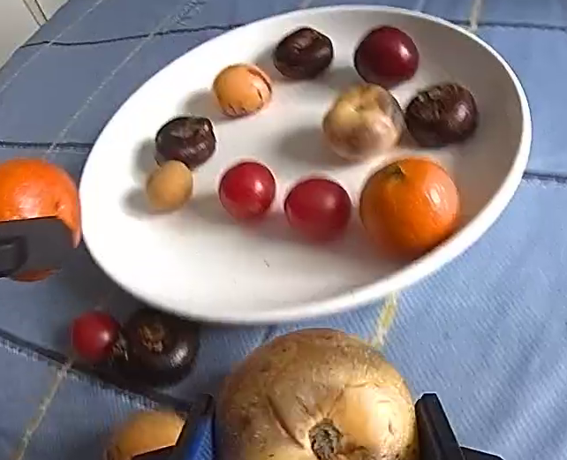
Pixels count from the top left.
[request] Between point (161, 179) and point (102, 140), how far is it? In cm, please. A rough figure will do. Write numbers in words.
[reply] Seven centimetres
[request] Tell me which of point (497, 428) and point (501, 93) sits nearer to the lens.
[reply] Point (497, 428)
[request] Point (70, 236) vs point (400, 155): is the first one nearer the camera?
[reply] Yes
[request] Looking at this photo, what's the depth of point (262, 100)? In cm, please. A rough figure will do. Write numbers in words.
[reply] Thirty-four centimetres
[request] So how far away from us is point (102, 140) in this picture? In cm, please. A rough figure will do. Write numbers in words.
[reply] Thirty-three centimetres
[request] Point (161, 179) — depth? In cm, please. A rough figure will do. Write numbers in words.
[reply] Thirty centimetres
